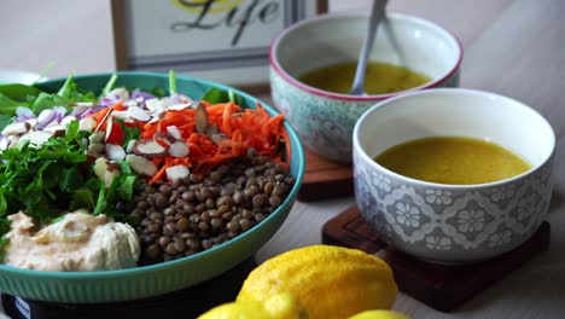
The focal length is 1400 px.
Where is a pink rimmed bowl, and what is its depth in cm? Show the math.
Position in the image: (344, 46)
Edge pixels: (274, 102), (450, 34)
Span in the image = √((450 − 274)² + (102 − 34)²) = 189 px
Physical span ≈ 12.4 cm
Depth = focal length × physical span / span in the image = 1400 × 12.4 / 189 = 91.9 cm
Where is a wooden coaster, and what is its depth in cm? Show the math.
Position in the image: (431, 276)
Edge pixels: (322, 239), (545, 249)
Span in the image = √((545 − 322)² + (249 − 239)²) = 223 px
Physical span ≈ 12.2 cm
Depth = focal length × physical span / span in the image = 1400 × 12.2 / 223 = 76.6 cm
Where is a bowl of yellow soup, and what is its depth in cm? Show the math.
Position in the image: (454, 173)
Edge pixels: (355, 166), (551, 180)
Span in the image = √((551 − 355)² + (180 − 166)²) = 196 px
Physical span ≈ 10.9 cm
Depth = focal length × physical span / span in the image = 1400 × 10.9 / 196 = 77.9 cm
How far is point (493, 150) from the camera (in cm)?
81.1
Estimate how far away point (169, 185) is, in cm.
76.3
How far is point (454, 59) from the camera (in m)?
0.881
